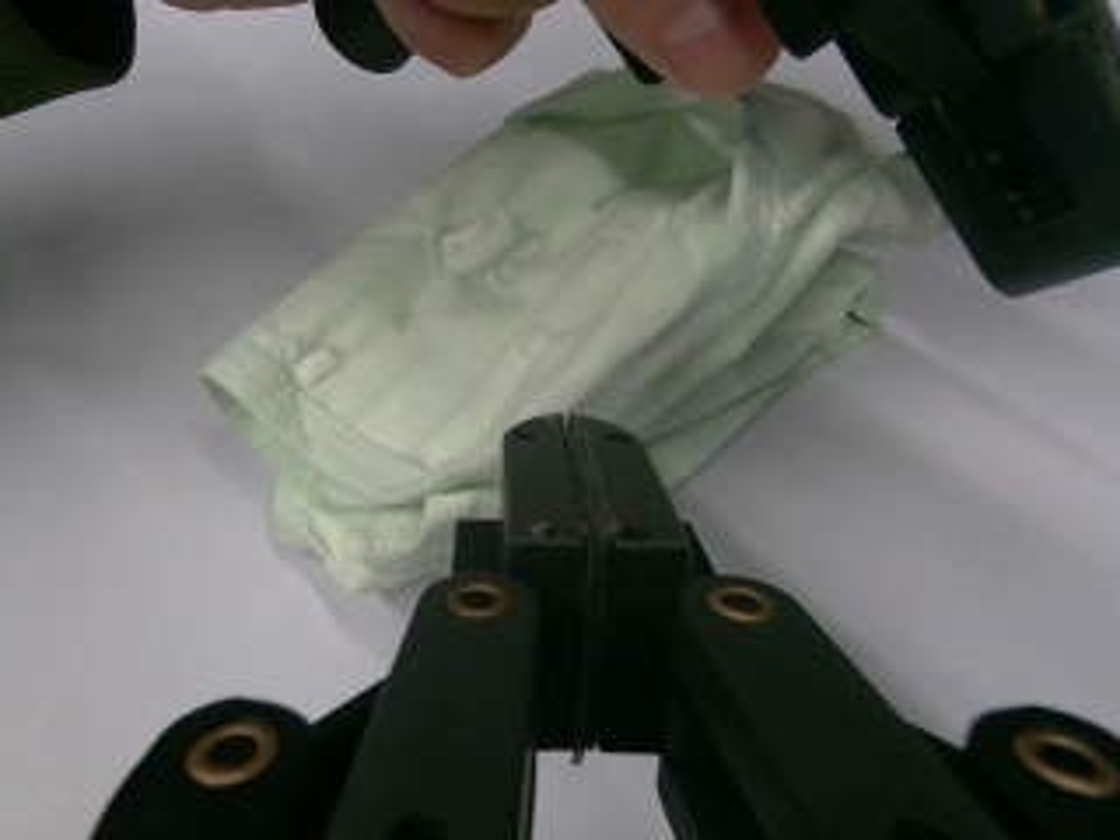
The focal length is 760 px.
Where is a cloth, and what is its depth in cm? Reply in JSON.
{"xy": [558, 299], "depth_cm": 15.8}
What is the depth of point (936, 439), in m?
0.153
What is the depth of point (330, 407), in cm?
15.5
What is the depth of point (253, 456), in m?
0.178
